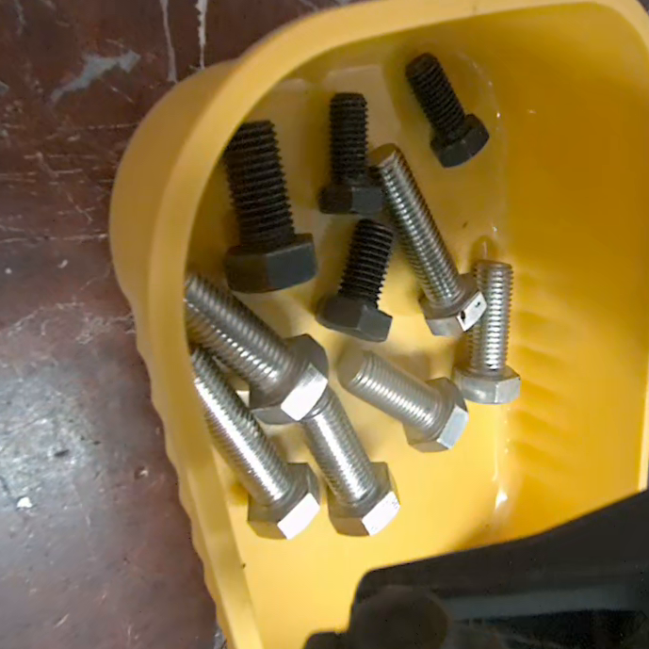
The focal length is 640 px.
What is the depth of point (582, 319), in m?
0.24
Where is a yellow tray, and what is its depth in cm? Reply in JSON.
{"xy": [550, 43], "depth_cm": 18.7}
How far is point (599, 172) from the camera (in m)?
0.21
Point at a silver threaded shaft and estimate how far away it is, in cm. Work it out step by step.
Location: (487, 342)
Opposite edges: (483, 374), (496, 261)
Span in pixels = sqrt((496 - 483)^2 + (374 - 261)^2) = 114 px
Real span ≈ 4.1 cm
Distance = focal length * real span / span in pixels = 640 * 4.1 / 114 = 23.0 cm
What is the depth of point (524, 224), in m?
0.24
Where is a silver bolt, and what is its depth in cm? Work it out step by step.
Location: (449, 291)
Opposite edges: (385, 145), (464, 333)
Span in pixels = sqrt((464 - 385)^2 + (333 - 145)^2) = 204 px
Real span ≈ 6.9 cm
Distance = focal length * real span / span in pixels = 640 * 6.9 / 204 = 21.6 cm
